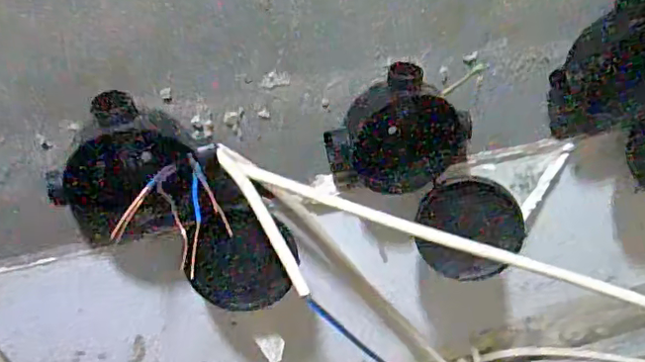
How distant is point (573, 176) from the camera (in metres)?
0.51

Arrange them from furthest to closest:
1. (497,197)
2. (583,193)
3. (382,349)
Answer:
(382,349) > (583,193) > (497,197)

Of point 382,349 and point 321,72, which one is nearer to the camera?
point 321,72

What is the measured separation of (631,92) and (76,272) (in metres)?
0.46

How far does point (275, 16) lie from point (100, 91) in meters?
0.12

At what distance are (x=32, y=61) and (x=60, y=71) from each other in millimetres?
16

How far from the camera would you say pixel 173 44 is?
1.133 ft

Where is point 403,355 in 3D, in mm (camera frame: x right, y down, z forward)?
(88, 191, 609)

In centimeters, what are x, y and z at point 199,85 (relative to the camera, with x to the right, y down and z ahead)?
(-8.1, -6.3, 36.7)

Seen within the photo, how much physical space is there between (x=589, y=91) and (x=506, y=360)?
36.1cm

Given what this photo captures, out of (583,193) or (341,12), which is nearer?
(341,12)

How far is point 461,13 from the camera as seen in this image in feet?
1.27

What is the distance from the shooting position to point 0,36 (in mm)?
321

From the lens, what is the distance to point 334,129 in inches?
15.84

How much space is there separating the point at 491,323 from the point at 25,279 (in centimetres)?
45.5

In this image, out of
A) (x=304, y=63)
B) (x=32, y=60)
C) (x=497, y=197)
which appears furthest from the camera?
(x=497, y=197)

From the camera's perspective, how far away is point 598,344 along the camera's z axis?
2.206 feet

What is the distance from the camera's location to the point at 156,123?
36.7cm

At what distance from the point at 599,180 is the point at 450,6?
262mm

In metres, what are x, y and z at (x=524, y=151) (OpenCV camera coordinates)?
(0.173, -0.025, 0.476)

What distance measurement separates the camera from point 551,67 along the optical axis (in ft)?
1.41

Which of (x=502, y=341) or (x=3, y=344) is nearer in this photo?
(x=3, y=344)

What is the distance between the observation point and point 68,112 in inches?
13.74
